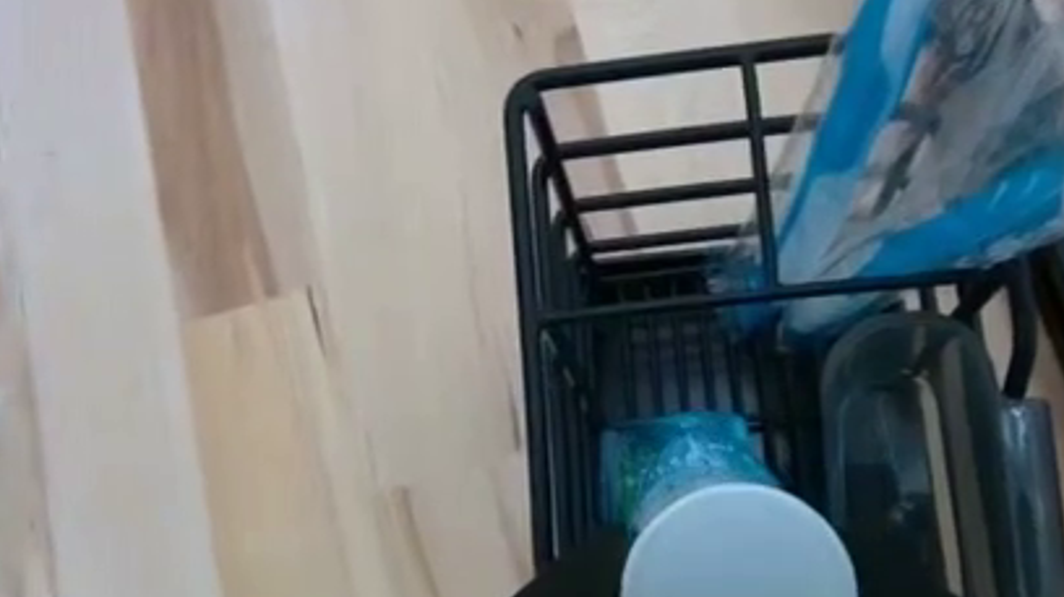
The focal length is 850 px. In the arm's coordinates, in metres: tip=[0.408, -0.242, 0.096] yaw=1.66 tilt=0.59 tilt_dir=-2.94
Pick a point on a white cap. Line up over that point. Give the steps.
White cap: at (739, 593)
Going straight down, the gripper lands at: (721, 557)
Error right in the image ≈ 0.002 m
Error up in the image ≈ -0.005 m
Image right, in the arm's axes = (cos(yaw), sin(yaw)) = (cos(1.66), sin(1.66)) = (-0.089, 0.996)
Image up, in the arm's axes = (-sin(yaw), cos(yaw)) = (-0.996, -0.089)
Move = error right × image right + error up × image up = 0.002 × (-0.089, 0.996) + (-0.005) × (-0.996, -0.089) = (0.005, 0.002) m
New position = tip + move = (0.408, -0.242) + (0.005, 0.002) = (0.413, -0.240) m
Length of the move = √(0.005² + 0.002²) = 0.005 m
Already lined up (within 0.02 m)? 0.005 < 0.02, so yes
